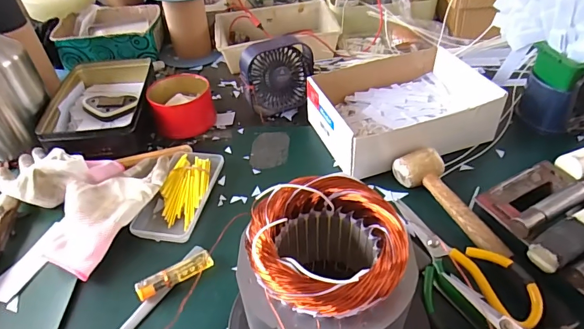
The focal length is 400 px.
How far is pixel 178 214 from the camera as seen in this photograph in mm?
534

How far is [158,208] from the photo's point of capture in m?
0.555

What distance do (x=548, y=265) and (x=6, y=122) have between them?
2.469 ft

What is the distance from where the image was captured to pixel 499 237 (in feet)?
1.500

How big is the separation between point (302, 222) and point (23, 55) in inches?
20.63

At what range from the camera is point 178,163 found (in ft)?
1.947

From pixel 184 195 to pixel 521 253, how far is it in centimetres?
41.4

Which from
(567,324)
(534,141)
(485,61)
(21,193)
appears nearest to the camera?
(567,324)

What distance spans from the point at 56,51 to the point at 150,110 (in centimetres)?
32.0

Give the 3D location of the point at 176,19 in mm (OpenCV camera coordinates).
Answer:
(-235, -293, 819)

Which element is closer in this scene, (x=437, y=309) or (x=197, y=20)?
(x=437, y=309)

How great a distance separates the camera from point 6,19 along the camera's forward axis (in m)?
0.693

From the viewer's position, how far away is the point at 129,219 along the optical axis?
0.506 metres

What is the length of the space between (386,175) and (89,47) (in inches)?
26.07

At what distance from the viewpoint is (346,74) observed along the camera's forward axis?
2.175ft

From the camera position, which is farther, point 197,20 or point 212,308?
point 197,20

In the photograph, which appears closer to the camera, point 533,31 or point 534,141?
point 533,31

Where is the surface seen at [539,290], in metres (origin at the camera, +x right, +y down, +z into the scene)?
(0.244, 0.124, 0.398)

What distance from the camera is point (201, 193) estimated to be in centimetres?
55.1

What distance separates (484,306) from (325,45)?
0.559 metres

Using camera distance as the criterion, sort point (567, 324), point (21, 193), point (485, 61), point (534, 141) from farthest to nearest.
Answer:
point (485, 61) → point (534, 141) → point (21, 193) → point (567, 324)

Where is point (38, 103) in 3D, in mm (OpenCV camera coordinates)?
(-406, -98, 646)

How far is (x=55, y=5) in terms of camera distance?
0.936 meters
